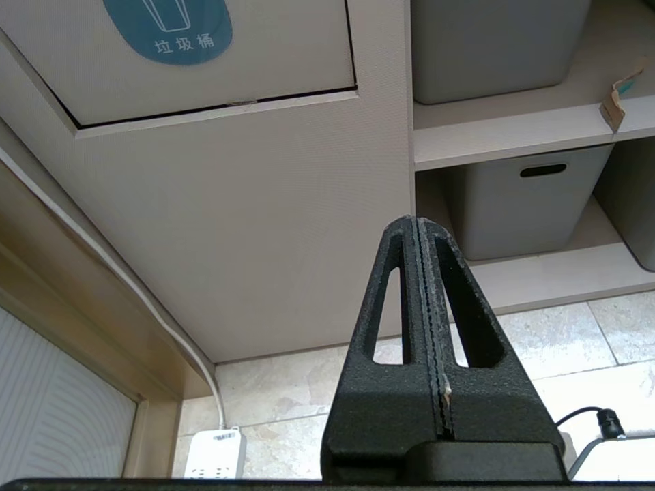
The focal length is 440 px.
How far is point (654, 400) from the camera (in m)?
0.792
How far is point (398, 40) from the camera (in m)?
0.423
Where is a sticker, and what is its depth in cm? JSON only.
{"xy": [175, 31], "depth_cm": 39.5}
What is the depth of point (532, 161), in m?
0.725
